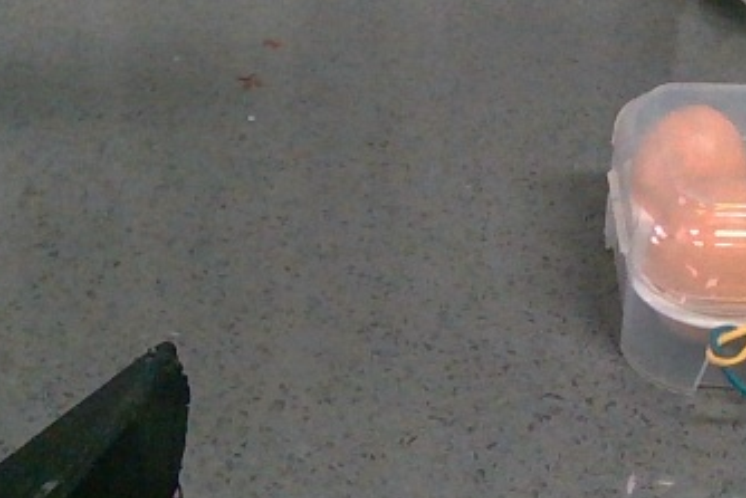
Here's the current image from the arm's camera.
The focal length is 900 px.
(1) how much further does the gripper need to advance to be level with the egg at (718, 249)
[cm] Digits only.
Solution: 13.4
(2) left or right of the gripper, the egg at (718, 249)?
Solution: right
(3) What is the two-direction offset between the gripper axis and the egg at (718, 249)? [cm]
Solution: right: 6.2 / down: 7.2
